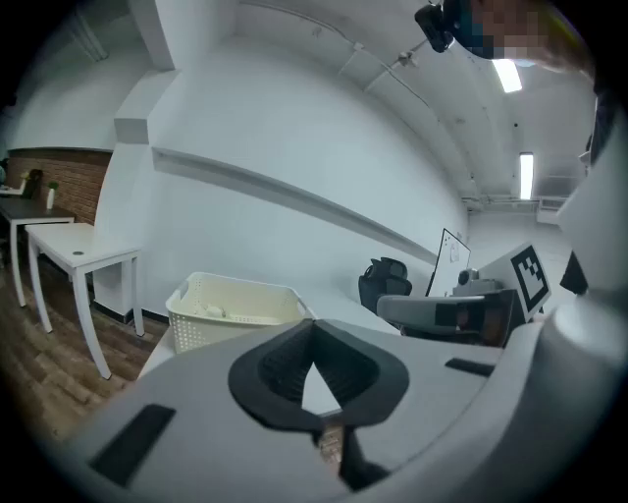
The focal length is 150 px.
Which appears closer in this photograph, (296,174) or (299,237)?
(296,174)

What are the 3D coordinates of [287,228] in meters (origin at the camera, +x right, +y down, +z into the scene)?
(-0.238, -0.189, 1.278)

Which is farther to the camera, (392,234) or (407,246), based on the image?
(407,246)

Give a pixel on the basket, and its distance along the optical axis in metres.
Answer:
[233,310], 0.476 metres

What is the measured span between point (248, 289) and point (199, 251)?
2.843ft

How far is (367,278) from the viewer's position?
1111 mm

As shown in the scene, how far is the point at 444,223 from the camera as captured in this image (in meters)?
2.198

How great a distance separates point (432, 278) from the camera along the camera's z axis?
1547mm

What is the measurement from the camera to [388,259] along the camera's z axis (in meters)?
1.369

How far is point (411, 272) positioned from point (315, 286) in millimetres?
1771

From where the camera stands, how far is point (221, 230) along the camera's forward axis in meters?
1.063

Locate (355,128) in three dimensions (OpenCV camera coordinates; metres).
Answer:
(0.422, -1.270, 1.260)

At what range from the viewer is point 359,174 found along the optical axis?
1.340m

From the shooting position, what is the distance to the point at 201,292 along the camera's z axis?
42.0 centimetres

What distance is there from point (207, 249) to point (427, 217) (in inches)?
108.84

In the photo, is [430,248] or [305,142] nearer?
[305,142]

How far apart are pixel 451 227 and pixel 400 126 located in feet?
7.252

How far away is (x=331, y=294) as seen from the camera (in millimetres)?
1103
